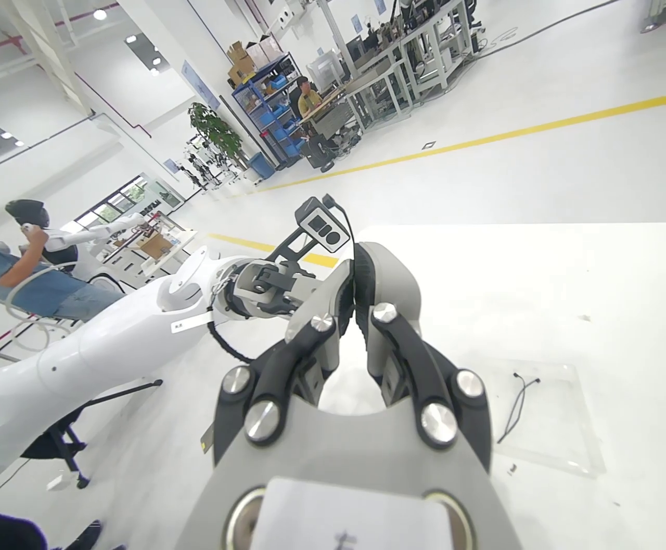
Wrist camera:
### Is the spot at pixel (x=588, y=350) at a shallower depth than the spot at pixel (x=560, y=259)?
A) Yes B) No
A

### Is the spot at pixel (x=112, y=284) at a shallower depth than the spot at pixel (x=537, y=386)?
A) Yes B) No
B

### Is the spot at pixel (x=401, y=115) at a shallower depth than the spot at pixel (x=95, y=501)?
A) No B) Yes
A

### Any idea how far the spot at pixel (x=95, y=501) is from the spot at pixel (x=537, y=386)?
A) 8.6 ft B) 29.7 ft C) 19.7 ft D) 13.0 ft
A

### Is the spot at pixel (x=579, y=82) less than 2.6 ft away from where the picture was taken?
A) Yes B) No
B

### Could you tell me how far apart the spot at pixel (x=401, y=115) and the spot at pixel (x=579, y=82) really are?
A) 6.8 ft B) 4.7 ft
A

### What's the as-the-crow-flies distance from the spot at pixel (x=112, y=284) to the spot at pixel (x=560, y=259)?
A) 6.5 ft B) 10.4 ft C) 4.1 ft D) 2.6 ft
B

